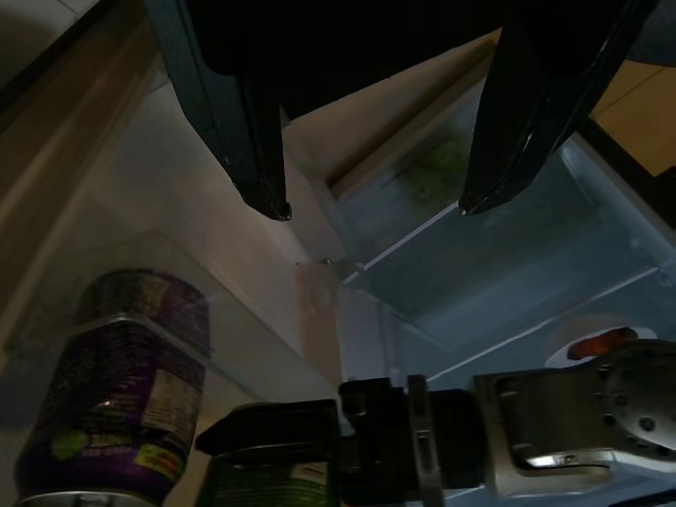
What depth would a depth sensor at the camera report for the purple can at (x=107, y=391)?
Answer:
16.0 centimetres
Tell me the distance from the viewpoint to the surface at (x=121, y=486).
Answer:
14.8 centimetres
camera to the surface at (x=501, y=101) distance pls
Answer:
8.3 centimetres
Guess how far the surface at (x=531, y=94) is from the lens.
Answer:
7.1 centimetres
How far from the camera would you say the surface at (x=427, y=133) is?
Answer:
83.1 centimetres
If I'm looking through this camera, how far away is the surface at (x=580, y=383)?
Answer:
20.9 centimetres
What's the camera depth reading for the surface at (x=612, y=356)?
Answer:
21.1 centimetres
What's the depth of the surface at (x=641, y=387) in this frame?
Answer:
19.6 centimetres
